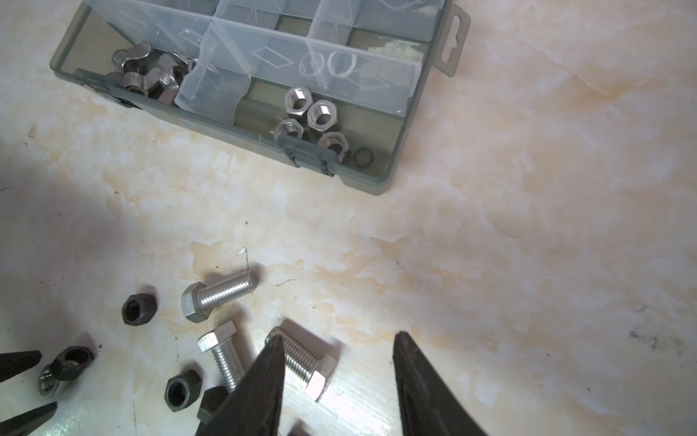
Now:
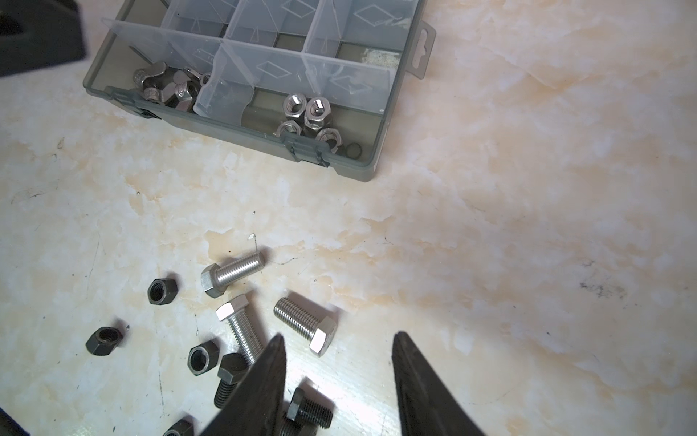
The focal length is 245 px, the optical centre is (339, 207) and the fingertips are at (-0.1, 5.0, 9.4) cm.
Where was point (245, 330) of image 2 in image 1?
[232, 363]
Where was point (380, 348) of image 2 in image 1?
[387, 392]
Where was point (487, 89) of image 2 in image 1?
[524, 92]
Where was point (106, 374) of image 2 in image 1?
[74, 399]
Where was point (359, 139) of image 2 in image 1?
[371, 143]
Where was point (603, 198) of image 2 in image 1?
[662, 230]
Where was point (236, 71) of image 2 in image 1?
[229, 57]
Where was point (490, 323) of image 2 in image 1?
[519, 373]
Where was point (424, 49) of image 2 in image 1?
[456, 40]
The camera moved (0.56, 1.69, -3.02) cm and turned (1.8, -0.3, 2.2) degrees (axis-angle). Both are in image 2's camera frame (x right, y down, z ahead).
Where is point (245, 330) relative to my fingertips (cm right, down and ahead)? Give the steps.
Match in image 1: (232, 363)
Lens distortion: small
With the camera's turn undone = (232, 363) rotated by (-1.8, 0.3, -2.2) degrees = (238, 378)
Parallax in y = 378 - 330 = 48 px
Pixels from centre = 378 - 207 = 171 px
Depth = (focal length * move down - pixels from centre * move ahead) / parallax = (245 * 1.69 - 171 * (-3.02)) / 48 = (414.05 - (-516.42)) / 48 = 930.47 / 48 = 19.4 cm
Right of the camera ~ -7.4 cm
Down from the camera ~ 9.1 cm
From the fingertips = (right, down, depth) - fingertips = (-7.4, 9.1, 19.4) - (-0.1, 5.0, 9.4) = (-7.3, 4.1, 10.0) cm
Between the fingers? no
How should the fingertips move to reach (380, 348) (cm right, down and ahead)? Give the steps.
Match in image 1: (387, 392)
Lens distortion: small
With the camera's turn undone = (387, 392) rotated by (-1.8, 0.3, -2.2) degrees = (397, 403)
Parallax in y = 403 - 348 = 55 px
Pixels from centre = 403 - 207 = 196 px
Depth = (focal length * move down - pixels from centre * move ahead) / parallax = (245 * 1.69 - 196 * (-3.02)) / 55 = (414.05 - (-591.92)) / 55 = 1005.97 / 55 = 18.3 cm
Right of the camera ~ 3.0 cm
Down from the camera ~ 9.8 cm
From the fingertips = (right, down, depth) - fingertips = (3.0, 9.8, 18.3) - (-0.1, 5.0, 9.4) = (3.1, 4.8, 8.9) cm
Between the fingers? no
